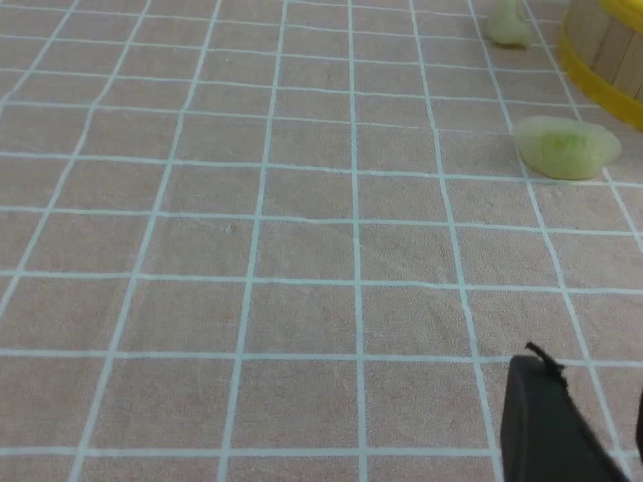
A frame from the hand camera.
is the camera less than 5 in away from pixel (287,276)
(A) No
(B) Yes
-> A
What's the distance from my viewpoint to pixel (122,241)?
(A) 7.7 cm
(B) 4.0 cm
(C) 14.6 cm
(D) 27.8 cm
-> D
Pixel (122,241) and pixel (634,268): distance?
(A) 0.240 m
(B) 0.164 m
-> A
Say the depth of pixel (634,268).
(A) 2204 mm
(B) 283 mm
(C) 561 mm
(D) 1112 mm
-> B
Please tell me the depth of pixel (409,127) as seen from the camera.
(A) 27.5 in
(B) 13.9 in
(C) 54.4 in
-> B
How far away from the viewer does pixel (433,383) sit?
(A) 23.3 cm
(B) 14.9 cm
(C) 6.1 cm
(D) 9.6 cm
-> A
